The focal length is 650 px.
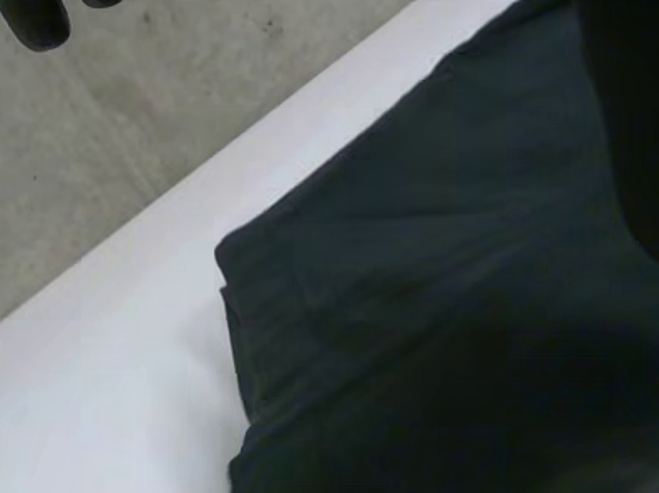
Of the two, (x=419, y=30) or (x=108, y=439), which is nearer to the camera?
(x=108, y=439)

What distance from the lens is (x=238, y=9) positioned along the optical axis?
66.1 cm

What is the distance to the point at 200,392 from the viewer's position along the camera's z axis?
30.9 centimetres

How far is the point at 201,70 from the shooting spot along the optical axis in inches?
25.60

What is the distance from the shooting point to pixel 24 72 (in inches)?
22.15

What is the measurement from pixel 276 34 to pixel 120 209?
25.1cm

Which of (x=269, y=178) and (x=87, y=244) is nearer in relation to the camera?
(x=269, y=178)

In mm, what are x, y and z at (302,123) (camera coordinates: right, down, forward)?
(-25, -114, 594)

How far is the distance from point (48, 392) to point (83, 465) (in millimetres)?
105

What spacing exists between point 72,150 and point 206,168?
12.8cm

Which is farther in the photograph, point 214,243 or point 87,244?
point 87,244

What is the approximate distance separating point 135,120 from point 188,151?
6.3cm

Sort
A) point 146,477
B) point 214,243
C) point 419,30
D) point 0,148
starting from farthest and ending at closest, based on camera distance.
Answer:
1. point 419,30
2. point 0,148
3. point 214,243
4. point 146,477

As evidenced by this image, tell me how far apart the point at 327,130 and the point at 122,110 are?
0.219m

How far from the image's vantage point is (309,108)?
620mm

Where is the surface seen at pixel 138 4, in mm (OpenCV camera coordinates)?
(-186, -236, 607)

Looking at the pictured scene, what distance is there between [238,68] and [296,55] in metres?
0.072

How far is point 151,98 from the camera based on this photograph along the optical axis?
2.060 feet

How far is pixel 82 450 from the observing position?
323mm

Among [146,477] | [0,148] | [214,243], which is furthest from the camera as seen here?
[0,148]

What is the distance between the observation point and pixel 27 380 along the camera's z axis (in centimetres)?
43.2

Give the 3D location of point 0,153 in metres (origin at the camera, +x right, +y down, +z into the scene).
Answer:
(-0.295, -0.083, 0.564)

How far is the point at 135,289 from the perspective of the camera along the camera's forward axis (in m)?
0.462
